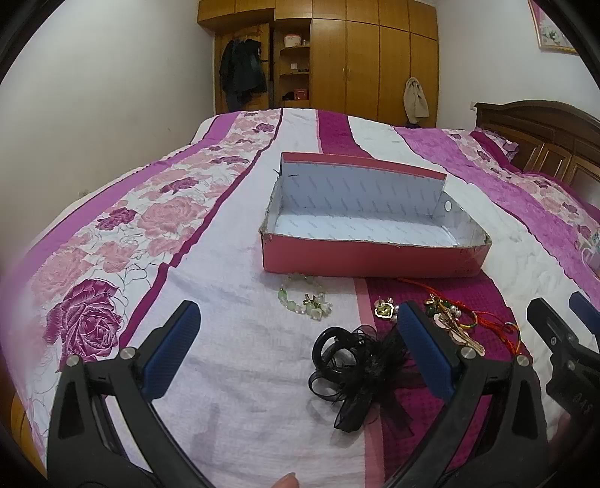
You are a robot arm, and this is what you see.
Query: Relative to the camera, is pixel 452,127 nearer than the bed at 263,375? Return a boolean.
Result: False
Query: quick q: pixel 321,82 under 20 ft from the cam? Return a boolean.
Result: True
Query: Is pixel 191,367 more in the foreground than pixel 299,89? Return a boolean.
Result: True
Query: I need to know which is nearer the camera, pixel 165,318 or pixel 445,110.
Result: pixel 165,318
